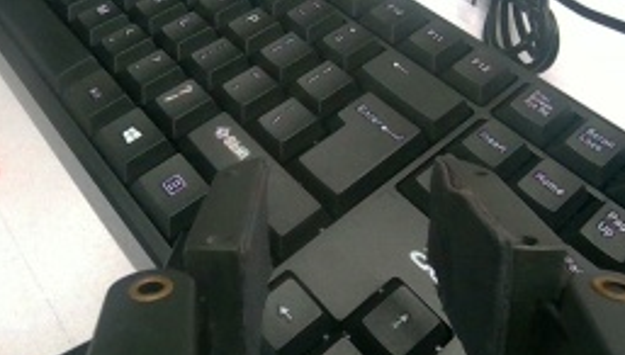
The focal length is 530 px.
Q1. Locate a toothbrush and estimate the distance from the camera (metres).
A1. Can't see any toothbrush.

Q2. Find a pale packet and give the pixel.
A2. Not in the image.

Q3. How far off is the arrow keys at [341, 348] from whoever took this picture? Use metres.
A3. About 0.119 m.

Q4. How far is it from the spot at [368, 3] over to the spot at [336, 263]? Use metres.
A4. About 0.102 m.

